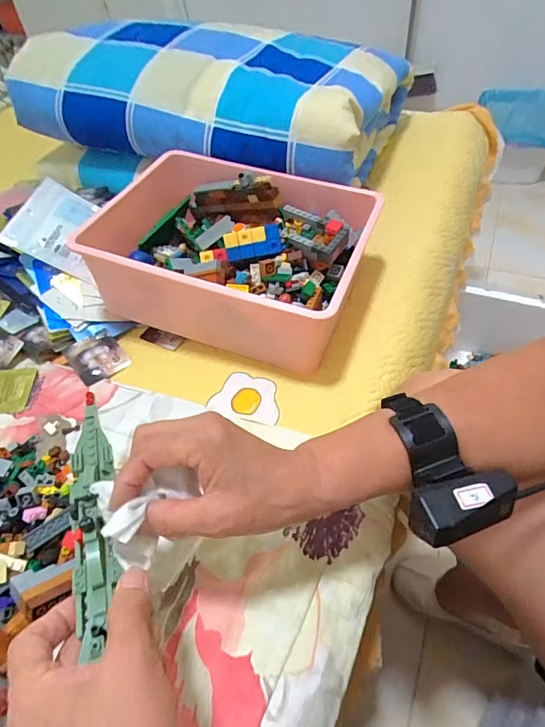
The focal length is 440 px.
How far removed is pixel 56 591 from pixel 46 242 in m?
0.417

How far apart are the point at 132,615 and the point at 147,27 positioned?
2.691ft

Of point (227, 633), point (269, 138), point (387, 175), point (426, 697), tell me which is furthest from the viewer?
point (387, 175)

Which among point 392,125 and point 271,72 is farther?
point 392,125

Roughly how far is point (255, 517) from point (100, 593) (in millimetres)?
103

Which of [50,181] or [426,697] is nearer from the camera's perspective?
[50,181]

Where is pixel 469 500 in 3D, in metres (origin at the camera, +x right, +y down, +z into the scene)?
(0.124, 0.087, 0.276)

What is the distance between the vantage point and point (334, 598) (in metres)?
0.348

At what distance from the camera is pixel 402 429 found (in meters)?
0.307

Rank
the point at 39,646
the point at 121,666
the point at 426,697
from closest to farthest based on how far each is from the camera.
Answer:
the point at 121,666 → the point at 39,646 → the point at 426,697

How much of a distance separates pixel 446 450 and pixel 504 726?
0.447 metres

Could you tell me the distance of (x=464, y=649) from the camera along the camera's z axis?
70.0 centimetres

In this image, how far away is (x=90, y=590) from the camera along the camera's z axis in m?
0.266

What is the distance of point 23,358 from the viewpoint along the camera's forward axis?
545 mm

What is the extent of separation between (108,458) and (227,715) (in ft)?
0.635

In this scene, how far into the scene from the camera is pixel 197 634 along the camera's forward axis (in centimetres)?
33.0

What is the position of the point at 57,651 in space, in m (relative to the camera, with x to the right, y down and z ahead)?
(-0.124, 0.166, 0.254)

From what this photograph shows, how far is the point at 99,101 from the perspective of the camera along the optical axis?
62.9 centimetres

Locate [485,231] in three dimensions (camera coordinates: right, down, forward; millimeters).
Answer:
(649, -402, 1338)

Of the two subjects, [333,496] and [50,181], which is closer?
[333,496]

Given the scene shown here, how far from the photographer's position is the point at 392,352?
511mm

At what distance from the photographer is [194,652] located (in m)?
0.323

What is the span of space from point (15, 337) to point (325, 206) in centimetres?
42.4
